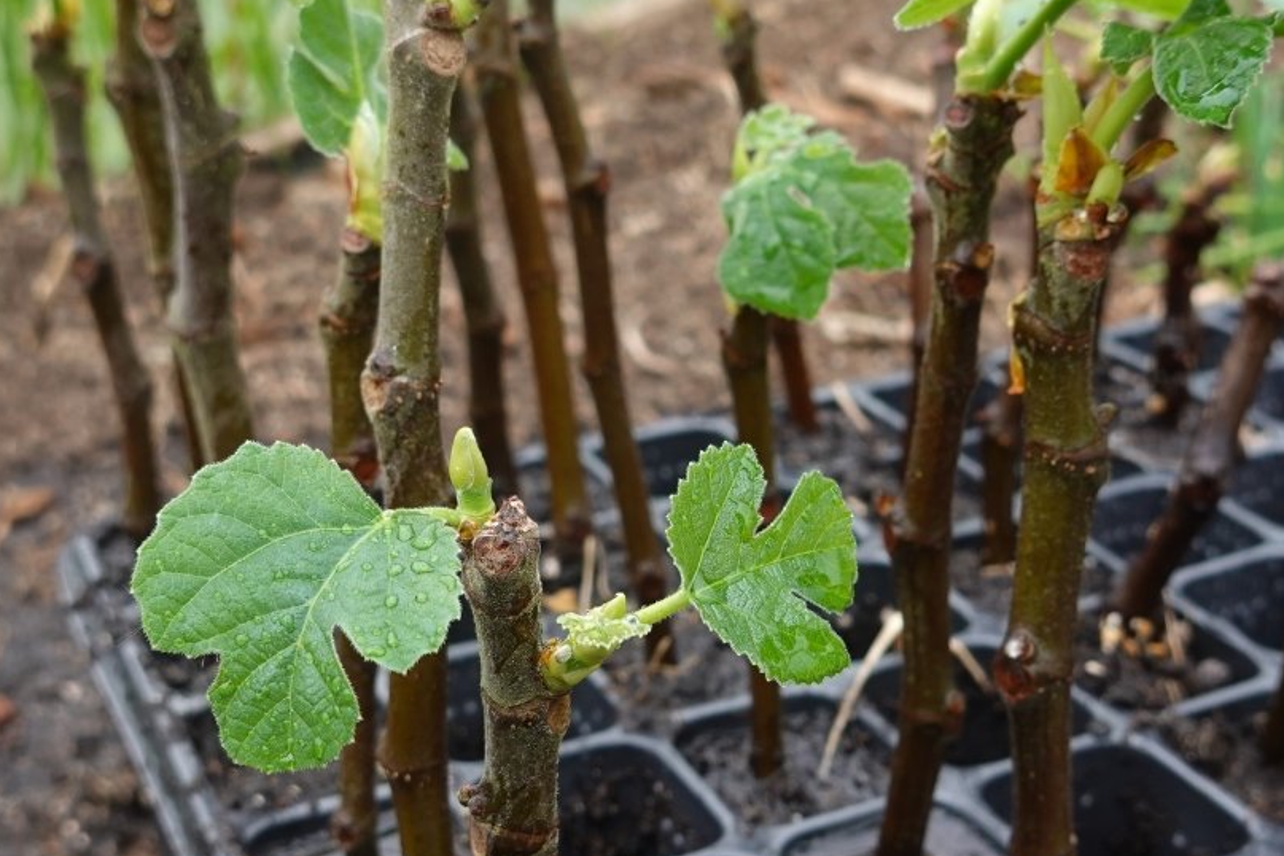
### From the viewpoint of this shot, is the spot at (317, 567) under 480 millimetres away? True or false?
True.

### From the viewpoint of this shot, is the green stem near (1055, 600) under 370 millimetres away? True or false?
True.

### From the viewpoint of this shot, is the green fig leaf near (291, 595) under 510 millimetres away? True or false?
True.

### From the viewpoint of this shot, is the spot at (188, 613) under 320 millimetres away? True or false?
True.

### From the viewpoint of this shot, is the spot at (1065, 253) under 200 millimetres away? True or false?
False.

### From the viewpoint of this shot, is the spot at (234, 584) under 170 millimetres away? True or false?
False.

